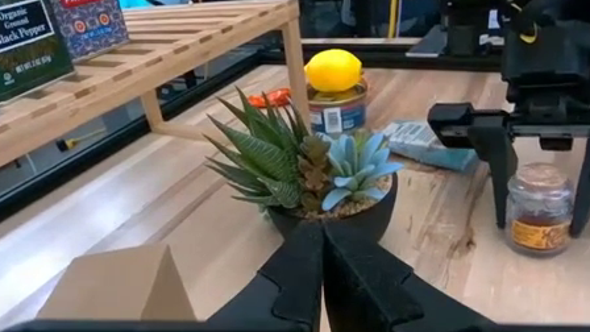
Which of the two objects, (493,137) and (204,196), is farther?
(204,196)

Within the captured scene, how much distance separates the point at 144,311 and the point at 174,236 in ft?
0.744

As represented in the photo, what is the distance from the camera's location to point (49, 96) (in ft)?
0.773

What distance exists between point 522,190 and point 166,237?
0.972ft

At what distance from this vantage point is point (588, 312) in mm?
272

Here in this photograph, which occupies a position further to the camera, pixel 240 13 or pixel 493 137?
pixel 240 13

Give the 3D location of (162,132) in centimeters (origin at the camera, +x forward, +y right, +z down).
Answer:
(60.8, -19.2, -4.9)

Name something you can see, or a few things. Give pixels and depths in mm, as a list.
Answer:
- jar (540,206): 298 mm

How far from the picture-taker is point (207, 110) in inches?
26.42

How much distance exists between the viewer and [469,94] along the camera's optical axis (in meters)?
0.592

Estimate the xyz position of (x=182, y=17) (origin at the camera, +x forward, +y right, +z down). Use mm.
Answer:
(412, -111, -145)

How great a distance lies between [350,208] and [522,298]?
0.126 metres

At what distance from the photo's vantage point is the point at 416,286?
0.070 meters

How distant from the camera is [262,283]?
0.230 ft

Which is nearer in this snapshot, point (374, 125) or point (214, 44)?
point (214, 44)

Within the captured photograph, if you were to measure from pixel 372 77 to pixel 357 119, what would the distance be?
0.201 meters

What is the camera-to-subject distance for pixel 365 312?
0.067 metres

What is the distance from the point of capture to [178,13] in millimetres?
443
